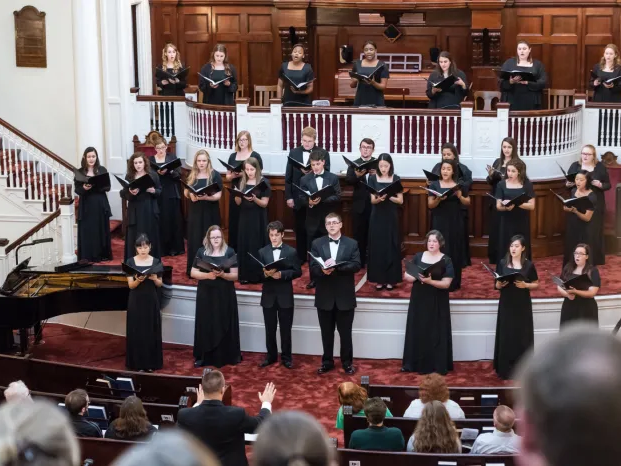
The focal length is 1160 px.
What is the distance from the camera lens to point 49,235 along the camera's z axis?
588 inches

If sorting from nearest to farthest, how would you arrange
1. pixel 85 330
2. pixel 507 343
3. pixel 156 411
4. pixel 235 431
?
pixel 235 431
pixel 156 411
pixel 507 343
pixel 85 330

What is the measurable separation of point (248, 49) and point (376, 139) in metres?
4.49

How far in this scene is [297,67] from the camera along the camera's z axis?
48.0 feet

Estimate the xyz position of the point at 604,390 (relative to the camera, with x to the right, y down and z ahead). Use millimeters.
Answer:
(432, 231, 1698)

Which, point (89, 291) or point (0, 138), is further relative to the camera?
point (0, 138)

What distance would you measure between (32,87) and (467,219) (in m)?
7.33

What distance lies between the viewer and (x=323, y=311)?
39.7 feet

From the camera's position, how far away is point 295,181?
13641mm

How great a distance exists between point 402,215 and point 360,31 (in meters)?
4.45

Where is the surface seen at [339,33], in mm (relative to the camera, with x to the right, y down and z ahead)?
(452, -3111, 18031)

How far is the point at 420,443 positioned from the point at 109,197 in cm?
993

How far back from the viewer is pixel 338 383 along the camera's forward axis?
39.2 ft

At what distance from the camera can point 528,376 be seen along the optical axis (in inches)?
68.4

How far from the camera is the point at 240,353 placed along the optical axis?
12703mm

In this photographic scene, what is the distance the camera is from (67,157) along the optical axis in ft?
58.0

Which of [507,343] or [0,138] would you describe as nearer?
[507,343]

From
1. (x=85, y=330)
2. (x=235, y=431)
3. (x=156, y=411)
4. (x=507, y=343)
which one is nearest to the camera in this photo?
(x=235, y=431)

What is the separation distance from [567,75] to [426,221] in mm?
4265

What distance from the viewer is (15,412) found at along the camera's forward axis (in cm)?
199

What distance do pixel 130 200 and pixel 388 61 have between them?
18.6 ft

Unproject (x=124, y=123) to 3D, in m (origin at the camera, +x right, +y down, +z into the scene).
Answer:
(-2.62, -1.54, 16.27)

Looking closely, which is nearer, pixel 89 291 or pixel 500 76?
pixel 89 291
